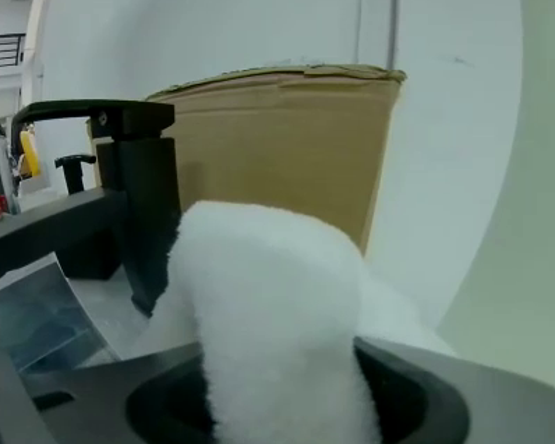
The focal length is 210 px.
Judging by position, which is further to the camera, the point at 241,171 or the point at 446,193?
the point at 241,171

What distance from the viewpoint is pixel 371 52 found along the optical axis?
0.415ft

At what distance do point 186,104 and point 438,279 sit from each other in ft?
0.93

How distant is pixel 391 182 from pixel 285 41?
0.16 metres

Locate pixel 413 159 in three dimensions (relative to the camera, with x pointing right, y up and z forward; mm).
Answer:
(91, 43, 123)

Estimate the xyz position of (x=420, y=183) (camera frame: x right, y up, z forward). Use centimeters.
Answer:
(9.7, 2.7, 12.5)

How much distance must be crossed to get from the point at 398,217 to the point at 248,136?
0.13 m

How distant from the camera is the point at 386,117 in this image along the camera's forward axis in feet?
0.38

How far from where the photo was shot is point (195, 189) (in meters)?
0.22

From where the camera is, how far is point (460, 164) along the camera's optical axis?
0.354 ft

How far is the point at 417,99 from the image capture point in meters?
0.11

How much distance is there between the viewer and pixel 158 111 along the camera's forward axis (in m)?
0.13

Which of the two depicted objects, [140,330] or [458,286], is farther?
[140,330]

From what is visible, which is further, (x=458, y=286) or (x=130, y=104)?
(x=458, y=286)

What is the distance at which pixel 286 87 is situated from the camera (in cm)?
14.1

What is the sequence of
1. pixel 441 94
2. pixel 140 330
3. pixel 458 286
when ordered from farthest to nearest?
1. pixel 140 330
2. pixel 458 286
3. pixel 441 94

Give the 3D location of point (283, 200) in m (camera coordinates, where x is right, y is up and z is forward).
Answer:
(0.005, 0.017, 0.168)

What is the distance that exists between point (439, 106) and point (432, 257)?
107 mm

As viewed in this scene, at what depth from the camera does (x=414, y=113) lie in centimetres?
11.4

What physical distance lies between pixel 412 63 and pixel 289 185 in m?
0.12

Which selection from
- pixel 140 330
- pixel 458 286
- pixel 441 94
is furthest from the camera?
pixel 140 330

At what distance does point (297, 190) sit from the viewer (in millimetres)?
160
